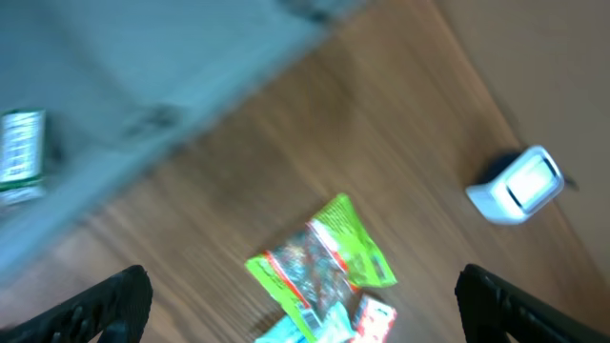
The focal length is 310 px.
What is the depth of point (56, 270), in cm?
33.9
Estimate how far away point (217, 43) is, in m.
0.393
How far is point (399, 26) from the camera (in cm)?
50.4
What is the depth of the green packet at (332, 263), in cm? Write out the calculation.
Physical span ≈ 15.3 cm
Opposite edges: (279, 302), (369, 237)
Apparent span = √((369 - 279)² + (302 - 237)²) = 111 px
Distance = focal length × physical span / apparent span = 310 × 15.3 / 111 = 42.7 cm
